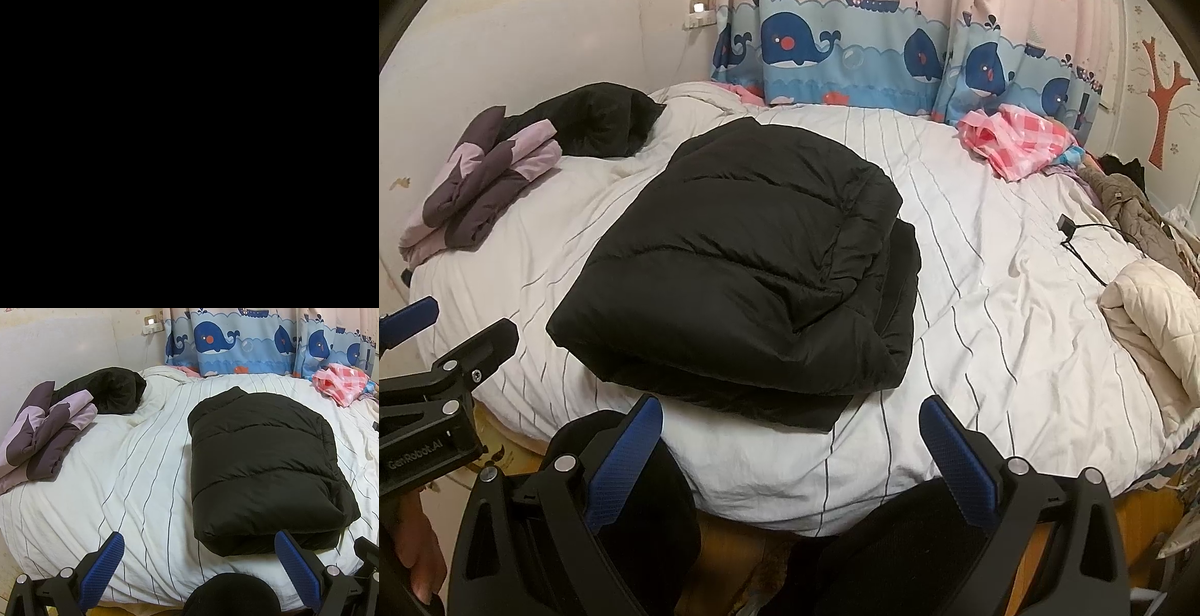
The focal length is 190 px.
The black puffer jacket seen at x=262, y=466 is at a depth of 21 cm.
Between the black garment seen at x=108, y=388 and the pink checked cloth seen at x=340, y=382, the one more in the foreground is the black garment.
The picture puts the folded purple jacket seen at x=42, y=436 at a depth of 33 cm.
